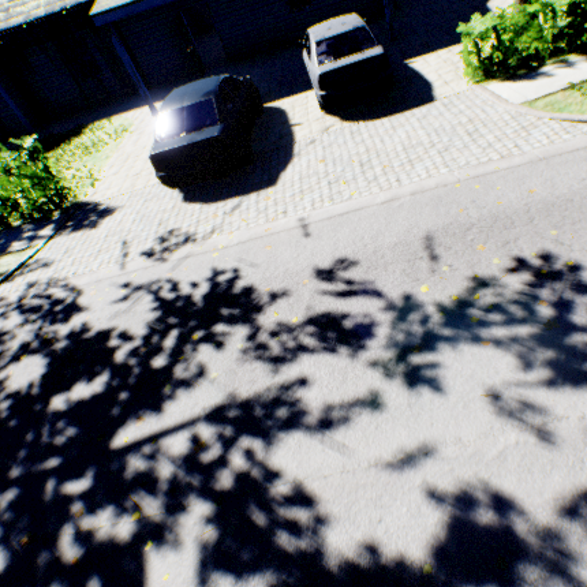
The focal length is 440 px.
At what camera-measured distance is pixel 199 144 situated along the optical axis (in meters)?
8.87

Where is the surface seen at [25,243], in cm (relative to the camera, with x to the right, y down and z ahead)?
(-594, -116, 1052)

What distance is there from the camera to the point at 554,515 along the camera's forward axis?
3375 millimetres

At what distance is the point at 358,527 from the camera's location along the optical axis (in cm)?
387

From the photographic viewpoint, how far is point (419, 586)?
3413 mm

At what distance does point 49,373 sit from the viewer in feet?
22.7

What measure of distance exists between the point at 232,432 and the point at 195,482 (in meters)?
0.60

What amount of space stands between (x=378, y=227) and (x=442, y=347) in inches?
102

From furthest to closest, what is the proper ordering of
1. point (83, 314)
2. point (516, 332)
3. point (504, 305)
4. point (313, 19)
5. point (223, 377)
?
point (313, 19)
point (83, 314)
point (223, 377)
point (504, 305)
point (516, 332)

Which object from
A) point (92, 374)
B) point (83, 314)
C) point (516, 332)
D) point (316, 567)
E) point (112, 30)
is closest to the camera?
point (316, 567)

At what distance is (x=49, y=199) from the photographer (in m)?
11.0

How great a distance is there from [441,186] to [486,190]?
0.75 metres

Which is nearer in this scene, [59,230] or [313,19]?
[59,230]

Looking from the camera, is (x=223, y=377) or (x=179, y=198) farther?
(x=179, y=198)

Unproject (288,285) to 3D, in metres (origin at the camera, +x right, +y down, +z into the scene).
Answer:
(-0.04, -0.12, 6.51)

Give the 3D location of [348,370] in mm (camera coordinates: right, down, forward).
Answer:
(665, 883, 5064)

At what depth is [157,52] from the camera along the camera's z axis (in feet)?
58.8

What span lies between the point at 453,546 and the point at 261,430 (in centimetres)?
223

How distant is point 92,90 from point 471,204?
18232mm

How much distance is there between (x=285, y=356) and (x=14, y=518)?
337 cm

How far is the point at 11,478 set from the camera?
5.69 m

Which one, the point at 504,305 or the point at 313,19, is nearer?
the point at 504,305

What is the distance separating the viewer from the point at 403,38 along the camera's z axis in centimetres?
1355
